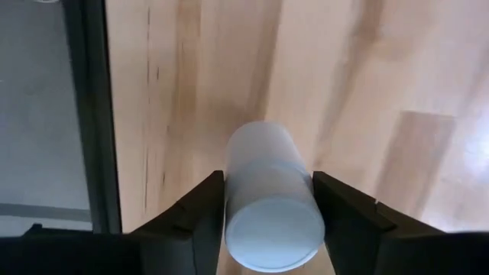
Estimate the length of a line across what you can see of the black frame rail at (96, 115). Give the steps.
Physical span ≈ 2.0 cm
Edges: (78, 117), (111, 115)
Span in the image = √((111 - 78)² + (117 - 115)²) = 33 px
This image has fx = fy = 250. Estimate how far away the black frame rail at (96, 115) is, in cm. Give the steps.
Distance = focal length · physical span / span in the image = 250 · 2.0 / 33 = 15.2 cm
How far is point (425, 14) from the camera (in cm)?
14.0
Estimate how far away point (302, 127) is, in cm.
16.3
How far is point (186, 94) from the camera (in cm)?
15.2
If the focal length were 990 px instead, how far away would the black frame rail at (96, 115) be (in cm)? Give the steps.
Distance = focal length · physical span / span in the image = 990 · 2.0 / 33 = 60.0 cm
